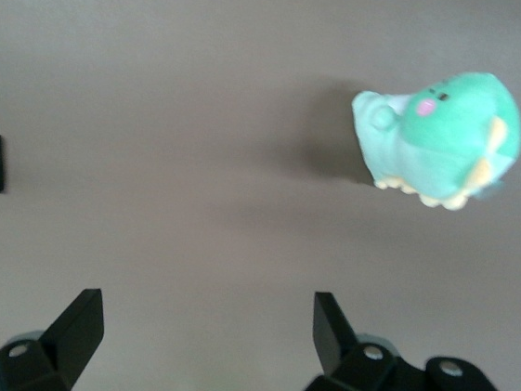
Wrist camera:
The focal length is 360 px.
Input: Please report the up or down distance, in the wrist camera image, between the gripper's pointing line and the toy at pixel (442, 142).
Output: 65 millimetres up.
Input: Sideways, where's the toy at pixel (442, 142) compared to the fingertips?
Output: 204 millimetres right.
Input: if the hand moves 200 millimetres straight ahead, does it still fall short of the toy at pixel (442, 142)
Output: No.
